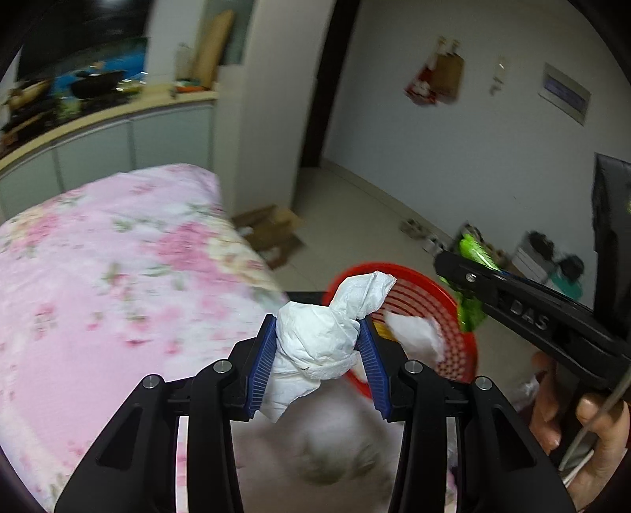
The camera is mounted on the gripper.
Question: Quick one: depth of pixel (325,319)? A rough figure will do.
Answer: 0.11 metres

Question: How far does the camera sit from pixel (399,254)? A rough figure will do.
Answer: 1.50 metres

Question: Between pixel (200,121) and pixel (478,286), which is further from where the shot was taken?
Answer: Pixel (200,121)

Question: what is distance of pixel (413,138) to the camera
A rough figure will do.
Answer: 1.59 metres

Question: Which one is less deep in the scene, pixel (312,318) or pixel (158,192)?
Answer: Pixel (312,318)

